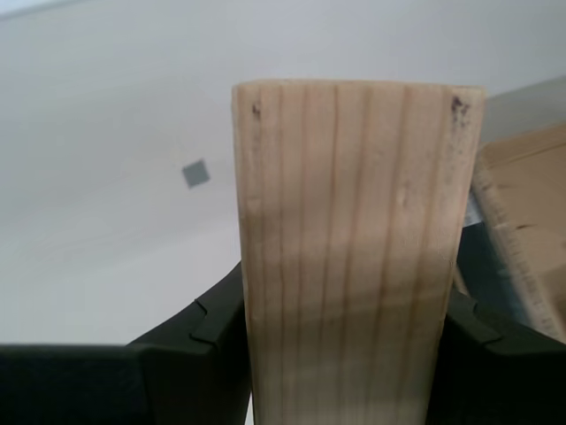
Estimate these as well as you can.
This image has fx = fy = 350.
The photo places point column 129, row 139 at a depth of 46.0 centimeters.
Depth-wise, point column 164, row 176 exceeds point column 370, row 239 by 38.8 centimeters.
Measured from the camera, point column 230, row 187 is 44.4 centimeters away.
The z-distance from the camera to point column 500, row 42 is 38.3 centimeters.
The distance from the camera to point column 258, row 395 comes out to 7.6 centimeters.
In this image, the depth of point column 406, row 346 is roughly 7.0 centimeters.
